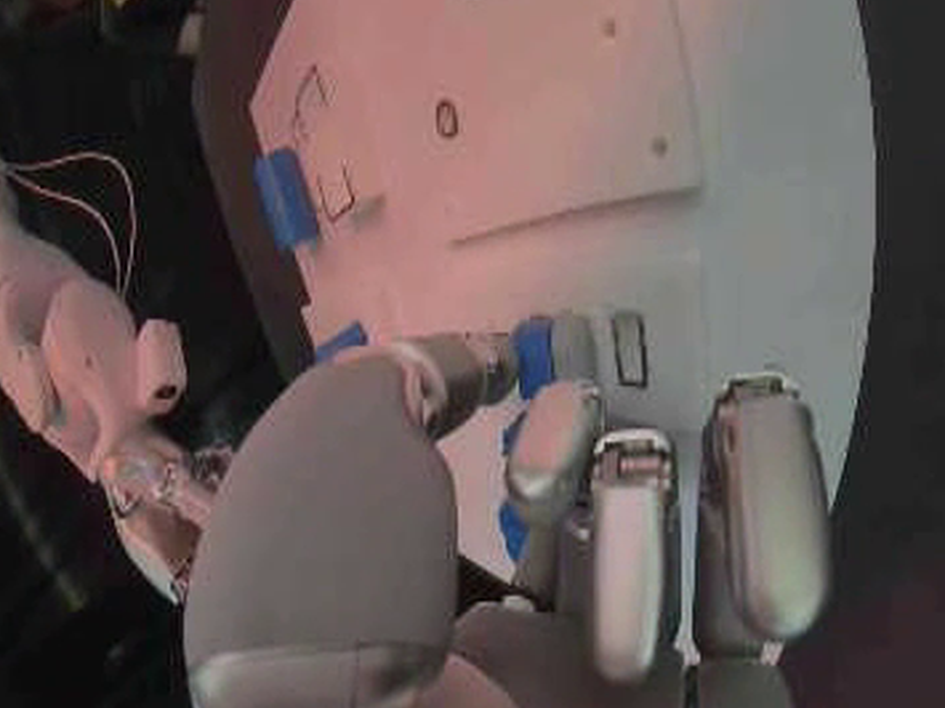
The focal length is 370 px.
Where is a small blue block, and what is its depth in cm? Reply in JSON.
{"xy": [280, 184], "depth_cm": 19.7}
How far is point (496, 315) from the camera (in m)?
0.151
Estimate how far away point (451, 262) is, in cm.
15.4
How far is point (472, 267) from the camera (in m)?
0.147
